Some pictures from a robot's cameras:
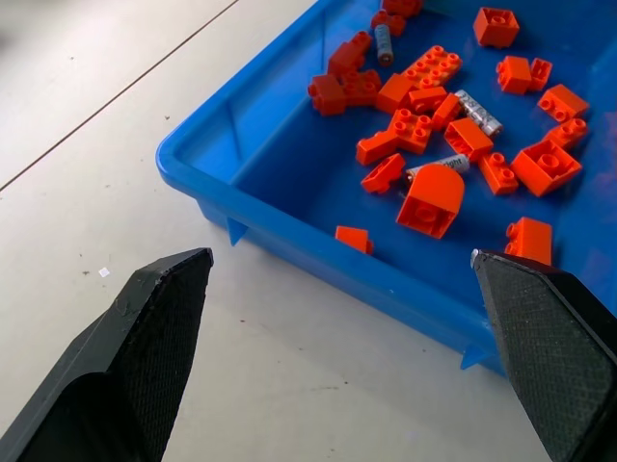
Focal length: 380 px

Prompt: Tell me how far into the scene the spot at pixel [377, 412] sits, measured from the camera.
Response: 7.4 in or so.

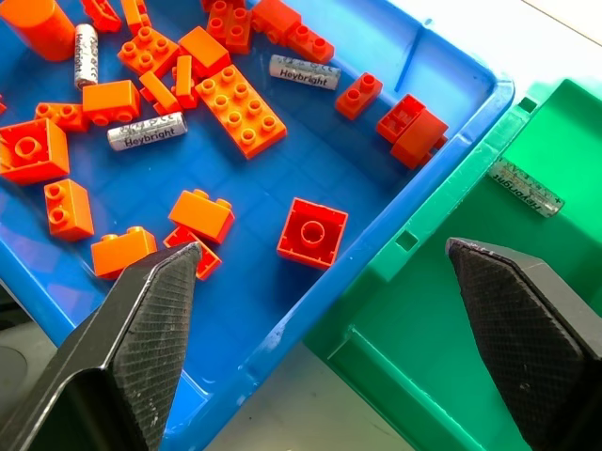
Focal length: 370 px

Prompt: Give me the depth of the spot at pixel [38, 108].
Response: Somewhere near 8.8 in.

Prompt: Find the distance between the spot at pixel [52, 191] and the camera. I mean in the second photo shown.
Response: Maybe 8.0 in.

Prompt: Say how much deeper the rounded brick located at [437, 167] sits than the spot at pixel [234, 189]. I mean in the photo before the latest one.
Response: Depth difference is 1.7 in.

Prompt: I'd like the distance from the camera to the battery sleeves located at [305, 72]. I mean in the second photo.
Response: Maybe 9.3 in.

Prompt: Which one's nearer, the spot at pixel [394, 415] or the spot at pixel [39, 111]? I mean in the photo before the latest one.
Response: The spot at pixel [394, 415], I think.

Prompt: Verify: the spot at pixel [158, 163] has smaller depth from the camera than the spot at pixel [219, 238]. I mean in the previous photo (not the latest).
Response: yes

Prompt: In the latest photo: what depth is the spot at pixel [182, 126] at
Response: I'd estimate 8.9 in.

